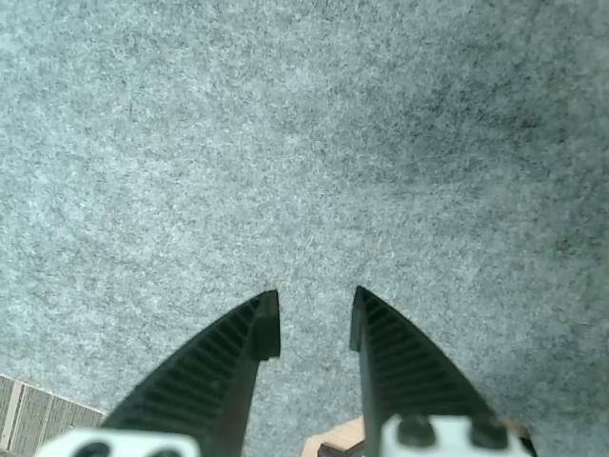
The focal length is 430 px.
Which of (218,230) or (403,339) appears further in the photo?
(218,230)

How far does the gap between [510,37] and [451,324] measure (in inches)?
5.60

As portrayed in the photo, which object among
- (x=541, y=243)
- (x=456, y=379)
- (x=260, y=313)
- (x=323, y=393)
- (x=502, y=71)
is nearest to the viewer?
(x=456, y=379)

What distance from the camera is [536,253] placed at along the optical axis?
219 millimetres

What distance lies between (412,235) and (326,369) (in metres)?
0.09

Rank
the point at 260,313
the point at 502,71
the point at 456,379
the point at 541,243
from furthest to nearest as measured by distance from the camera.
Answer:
the point at 541,243
the point at 502,71
the point at 260,313
the point at 456,379

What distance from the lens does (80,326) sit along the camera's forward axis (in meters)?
0.25

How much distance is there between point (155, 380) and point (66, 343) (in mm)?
193

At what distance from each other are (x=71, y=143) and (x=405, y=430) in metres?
0.21

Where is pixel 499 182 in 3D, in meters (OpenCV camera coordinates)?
(0.096, -0.023, 0.211)

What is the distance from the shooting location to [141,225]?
8.99 inches

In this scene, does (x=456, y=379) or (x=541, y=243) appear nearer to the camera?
(x=456, y=379)

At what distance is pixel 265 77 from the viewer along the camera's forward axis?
0.670ft

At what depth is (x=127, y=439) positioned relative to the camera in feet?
0.24

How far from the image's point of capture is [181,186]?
0.22m

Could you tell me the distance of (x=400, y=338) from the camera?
0.349 ft

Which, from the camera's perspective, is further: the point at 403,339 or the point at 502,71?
the point at 502,71

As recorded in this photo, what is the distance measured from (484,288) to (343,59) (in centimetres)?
13.6

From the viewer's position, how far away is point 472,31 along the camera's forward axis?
7.62 inches

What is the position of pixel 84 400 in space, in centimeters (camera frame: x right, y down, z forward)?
(-13.2, 10.3, 26.0)

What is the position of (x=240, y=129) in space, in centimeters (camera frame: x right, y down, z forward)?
(-3.1, -4.9, 21.1)

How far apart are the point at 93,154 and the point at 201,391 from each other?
17.2 centimetres

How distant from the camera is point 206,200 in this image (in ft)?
0.73
